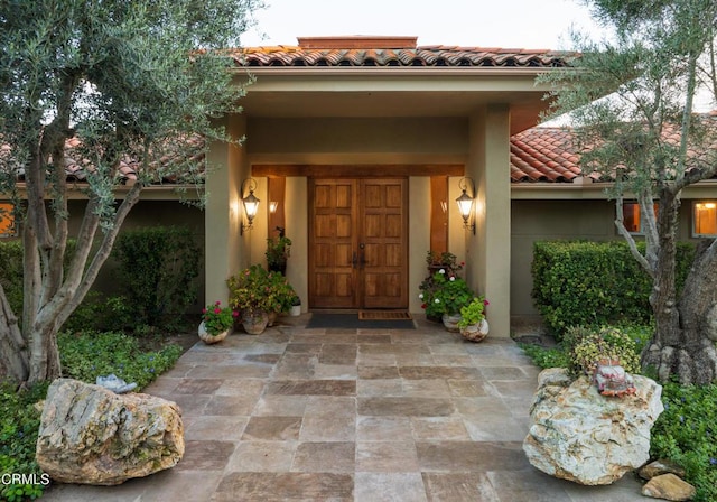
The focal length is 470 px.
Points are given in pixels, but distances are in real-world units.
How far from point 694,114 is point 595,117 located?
2.77ft

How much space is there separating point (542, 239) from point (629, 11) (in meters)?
5.05

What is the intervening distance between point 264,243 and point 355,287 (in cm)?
194

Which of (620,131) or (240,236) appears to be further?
(240,236)

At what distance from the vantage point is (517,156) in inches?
361

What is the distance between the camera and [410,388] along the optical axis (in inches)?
192

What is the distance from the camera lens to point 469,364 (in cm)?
568

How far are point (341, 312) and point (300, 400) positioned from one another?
4.44 m

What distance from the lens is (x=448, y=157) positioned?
833 centimetres

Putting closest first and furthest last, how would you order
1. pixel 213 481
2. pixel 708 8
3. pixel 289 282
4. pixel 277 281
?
1. pixel 213 481
2. pixel 708 8
3. pixel 277 281
4. pixel 289 282

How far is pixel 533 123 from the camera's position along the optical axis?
827cm

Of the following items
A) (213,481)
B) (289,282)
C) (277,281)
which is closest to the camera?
(213,481)

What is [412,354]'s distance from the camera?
612 centimetres

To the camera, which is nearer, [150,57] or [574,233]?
[150,57]

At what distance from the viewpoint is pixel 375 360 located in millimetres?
5855

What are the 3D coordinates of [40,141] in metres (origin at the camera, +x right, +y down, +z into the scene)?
(-2.59, -0.89, 3.83)

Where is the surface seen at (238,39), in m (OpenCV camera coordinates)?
(-1.21, -2.11, 4.70)

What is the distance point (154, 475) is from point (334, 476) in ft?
4.00

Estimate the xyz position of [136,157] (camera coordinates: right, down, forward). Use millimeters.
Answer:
(-1938, -815, 4094)

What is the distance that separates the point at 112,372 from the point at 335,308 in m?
4.75

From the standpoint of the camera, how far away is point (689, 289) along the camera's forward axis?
4.63m

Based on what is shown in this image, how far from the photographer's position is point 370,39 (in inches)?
357
